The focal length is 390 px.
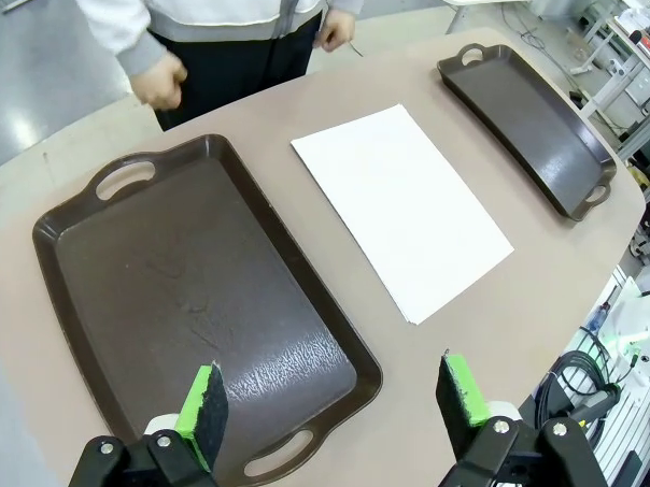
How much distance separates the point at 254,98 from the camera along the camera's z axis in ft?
1.844

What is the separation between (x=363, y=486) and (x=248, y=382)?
0.581 feet

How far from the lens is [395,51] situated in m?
0.685

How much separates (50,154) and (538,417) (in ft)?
6.320

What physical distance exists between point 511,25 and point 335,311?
3300mm

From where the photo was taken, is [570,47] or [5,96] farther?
[570,47]

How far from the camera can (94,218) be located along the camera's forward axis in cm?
43.3

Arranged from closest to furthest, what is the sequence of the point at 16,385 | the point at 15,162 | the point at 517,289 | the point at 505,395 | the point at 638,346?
the point at 16,385
the point at 505,395
the point at 517,289
the point at 638,346
the point at 15,162

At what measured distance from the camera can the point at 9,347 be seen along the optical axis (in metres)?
0.349

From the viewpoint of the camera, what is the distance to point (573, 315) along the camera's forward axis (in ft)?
1.727

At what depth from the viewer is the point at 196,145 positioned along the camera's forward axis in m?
0.485

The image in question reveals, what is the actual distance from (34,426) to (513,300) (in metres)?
0.649

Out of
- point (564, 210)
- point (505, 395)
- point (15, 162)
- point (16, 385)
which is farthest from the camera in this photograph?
point (15, 162)

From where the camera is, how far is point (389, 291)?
47.8 centimetres

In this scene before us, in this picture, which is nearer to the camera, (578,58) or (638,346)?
(638,346)

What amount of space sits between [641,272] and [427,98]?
6.624ft

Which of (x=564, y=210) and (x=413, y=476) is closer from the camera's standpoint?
(x=413, y=476)

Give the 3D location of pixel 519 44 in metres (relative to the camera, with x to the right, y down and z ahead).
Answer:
(1.525, -1.565, 2.510)

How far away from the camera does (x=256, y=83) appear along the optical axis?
69.8 cm

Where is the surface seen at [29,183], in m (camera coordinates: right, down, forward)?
(-1.269, -0.265, 1.319)

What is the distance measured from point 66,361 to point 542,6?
4.147 metres

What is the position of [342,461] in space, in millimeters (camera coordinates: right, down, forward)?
(20, 241, 383)

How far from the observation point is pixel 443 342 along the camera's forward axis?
0.466 m
